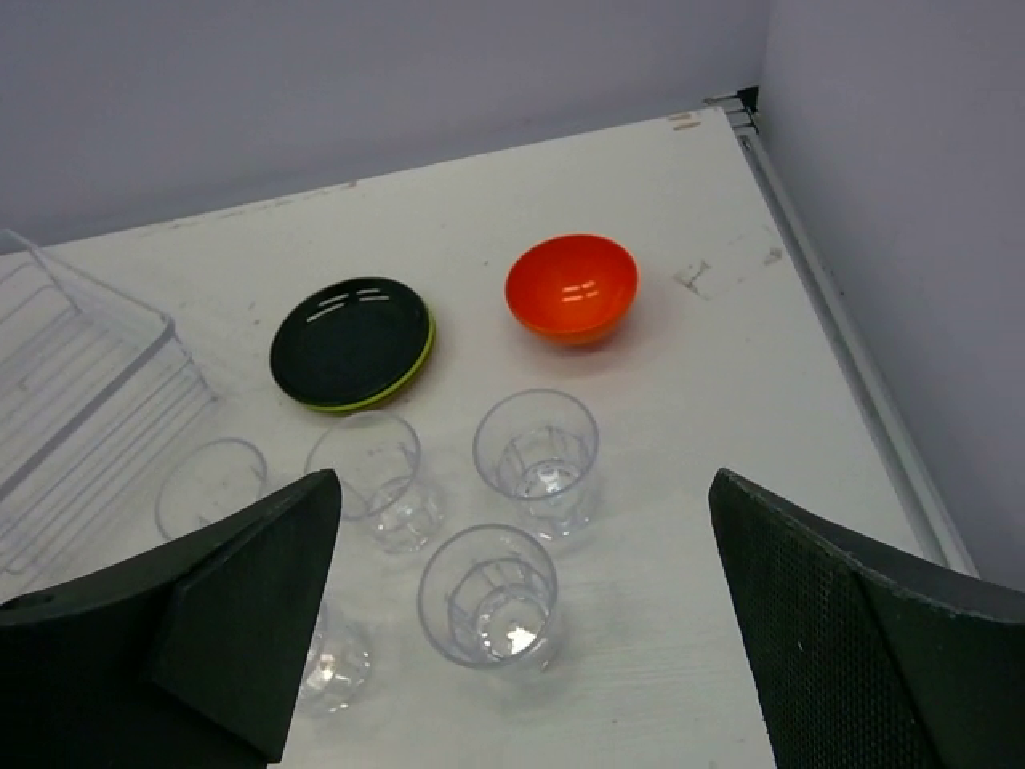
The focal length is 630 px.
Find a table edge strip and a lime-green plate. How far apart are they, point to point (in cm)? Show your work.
Table edge strip: pixel (833, 305), depth ~ 55.6 cm
Lime-green plate: pixel (422, 353), depth ~ 55.0 cm
Gap in the image plane ~ 36.6 cm
Depth gap = 55.6 - 55.0 = 0.6 cm
Straight-line distance = sqrt(gap in the image plane**2 + depth gap**2) = sqrt(36.6**2 + 0.6**2) = 36.6 cm
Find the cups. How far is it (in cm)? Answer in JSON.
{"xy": [489, 595], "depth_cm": 44.4}
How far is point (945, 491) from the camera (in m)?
0.447
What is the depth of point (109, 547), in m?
0.525
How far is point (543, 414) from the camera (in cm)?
47.9
